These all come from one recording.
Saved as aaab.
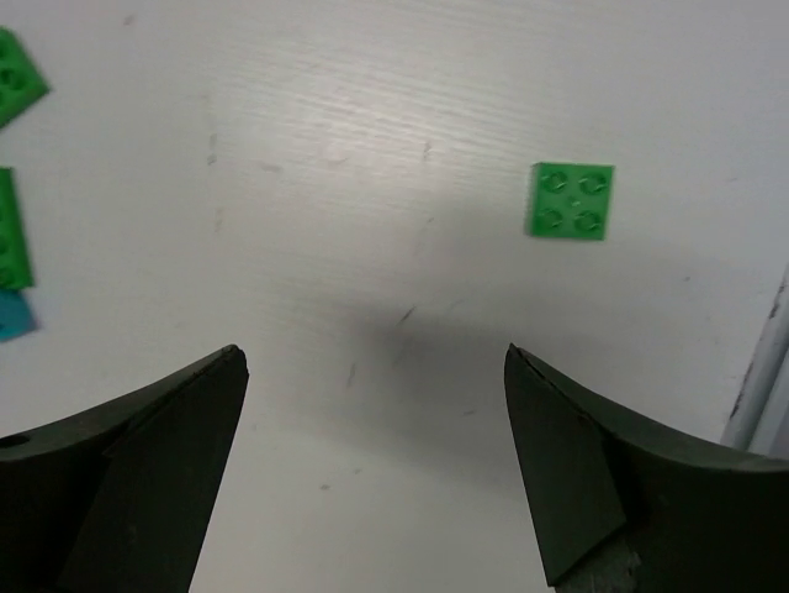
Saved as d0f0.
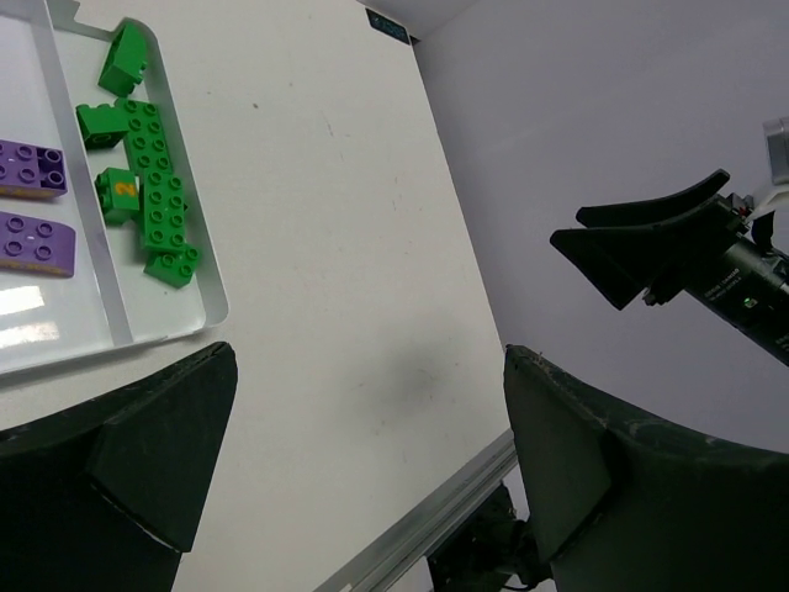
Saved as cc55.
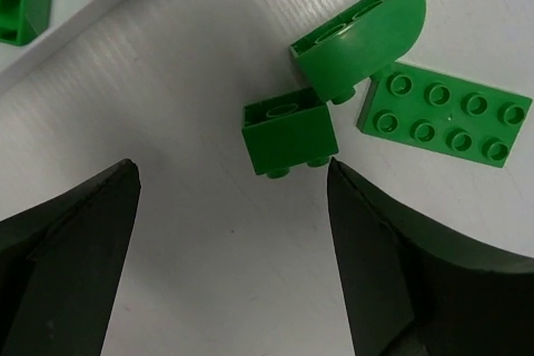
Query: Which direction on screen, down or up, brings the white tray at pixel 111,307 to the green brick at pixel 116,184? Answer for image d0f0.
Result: Up
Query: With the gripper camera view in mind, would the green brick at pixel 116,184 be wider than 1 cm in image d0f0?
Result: Yes
